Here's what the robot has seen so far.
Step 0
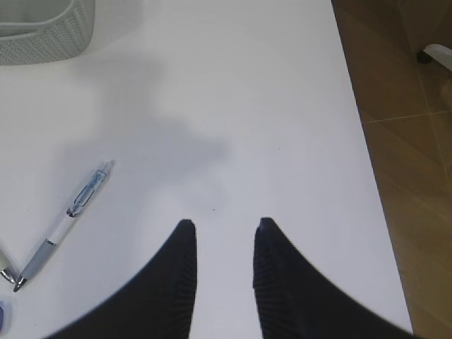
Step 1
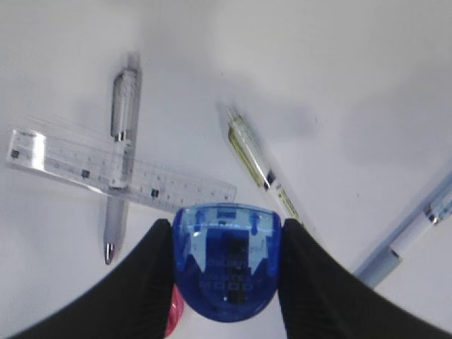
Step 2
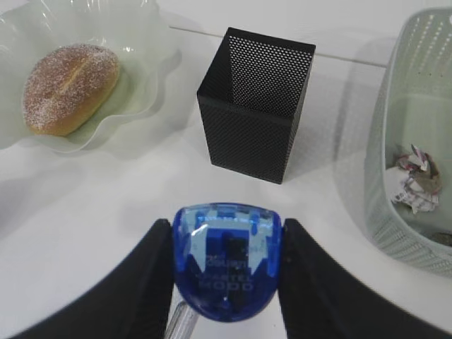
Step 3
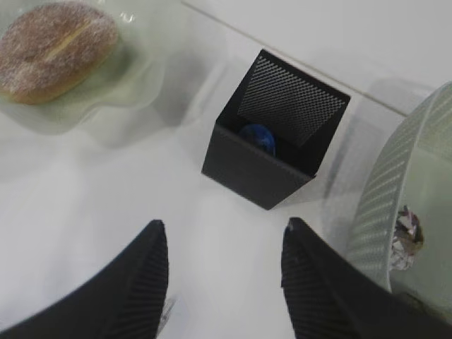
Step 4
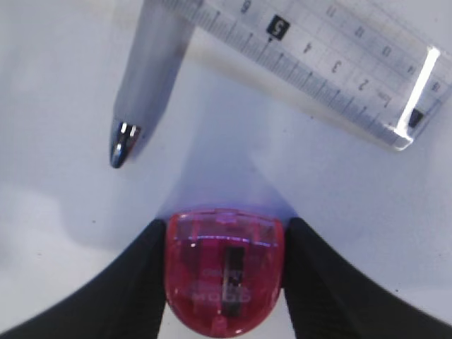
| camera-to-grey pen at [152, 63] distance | 95 millimeters |
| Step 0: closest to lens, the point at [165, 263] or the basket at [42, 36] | the point at [165, 263] |
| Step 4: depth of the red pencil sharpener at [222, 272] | 102 millimeters |
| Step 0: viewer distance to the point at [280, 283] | 80 millimeters |
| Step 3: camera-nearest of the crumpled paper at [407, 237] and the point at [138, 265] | the point at [138, 265] |
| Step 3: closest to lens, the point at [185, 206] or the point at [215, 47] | the point at [185, 206] |
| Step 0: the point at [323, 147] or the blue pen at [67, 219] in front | the blue pen at [67, 219] |
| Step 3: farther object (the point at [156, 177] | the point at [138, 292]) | the point at [156, 177] |
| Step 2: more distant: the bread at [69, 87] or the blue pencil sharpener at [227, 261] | the bread |
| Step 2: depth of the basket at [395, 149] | 332 millimeters |
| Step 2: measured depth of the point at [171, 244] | 104 millimeters |
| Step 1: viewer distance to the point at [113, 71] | 257 millimeters |
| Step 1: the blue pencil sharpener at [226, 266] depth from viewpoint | 108 millimeters |
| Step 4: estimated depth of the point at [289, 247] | 109 millimeters |
